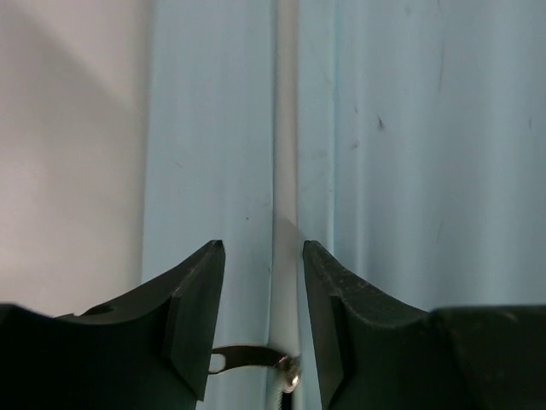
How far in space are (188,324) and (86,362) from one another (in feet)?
0.144

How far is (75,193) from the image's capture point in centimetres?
17.7

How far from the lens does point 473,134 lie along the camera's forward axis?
0.491ft

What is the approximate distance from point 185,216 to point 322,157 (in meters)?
0.074

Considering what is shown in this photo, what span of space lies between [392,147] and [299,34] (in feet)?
0.226

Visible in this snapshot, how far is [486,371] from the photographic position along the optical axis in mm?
29

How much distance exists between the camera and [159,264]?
17.2cm

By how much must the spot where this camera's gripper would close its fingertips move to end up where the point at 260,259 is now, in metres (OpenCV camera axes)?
(-0.001, 0.007, 0.007)

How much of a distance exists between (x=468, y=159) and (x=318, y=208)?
71 mm

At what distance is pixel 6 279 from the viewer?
16.1cm

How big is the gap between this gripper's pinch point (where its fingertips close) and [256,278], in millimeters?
18

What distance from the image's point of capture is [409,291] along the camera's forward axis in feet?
0.494

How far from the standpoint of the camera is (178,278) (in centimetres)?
9.8

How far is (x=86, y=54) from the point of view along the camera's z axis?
177 mm

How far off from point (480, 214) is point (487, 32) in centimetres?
8.3

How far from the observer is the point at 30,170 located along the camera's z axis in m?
0.167

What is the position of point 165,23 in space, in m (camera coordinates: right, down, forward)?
(-0.057, -0.098, 0.173)

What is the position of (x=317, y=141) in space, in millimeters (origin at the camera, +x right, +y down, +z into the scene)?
(20, -32, 155)

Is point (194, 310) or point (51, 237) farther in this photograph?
point (51, 237)

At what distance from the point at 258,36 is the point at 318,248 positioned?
0.353ft

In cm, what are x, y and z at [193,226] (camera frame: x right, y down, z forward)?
(-4.1, 0.8, 16.7)

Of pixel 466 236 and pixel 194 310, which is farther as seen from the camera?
pixel 466 236

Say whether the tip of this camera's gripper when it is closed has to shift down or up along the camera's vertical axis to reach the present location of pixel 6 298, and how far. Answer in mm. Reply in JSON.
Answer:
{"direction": "down", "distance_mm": 27}

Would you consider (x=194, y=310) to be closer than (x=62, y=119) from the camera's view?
Yes

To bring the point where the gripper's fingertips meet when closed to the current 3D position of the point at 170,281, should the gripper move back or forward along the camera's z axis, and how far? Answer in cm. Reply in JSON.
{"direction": "back", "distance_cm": 5.5}
